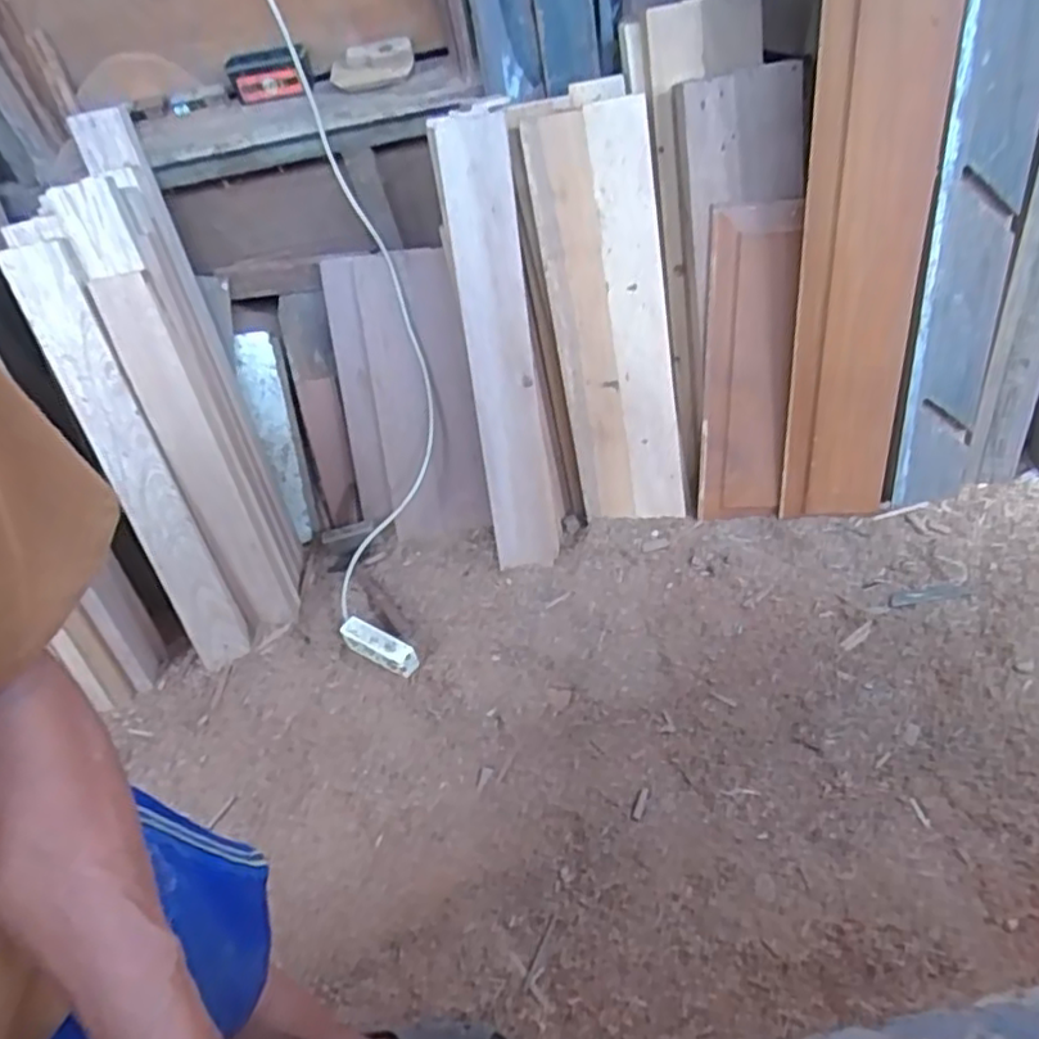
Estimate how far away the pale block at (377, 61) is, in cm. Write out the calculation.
Opposite edges: (330, 75), (414, 56)
Real size ≈ 14.3 cm
Size in the image = √((414 - 330)² + (75 - 56)²) = 86 px
Focal length ≈ 750 px
Depth = focal length · real size / size in the image = 750 · 14.3 / 86 = 124.7 cm
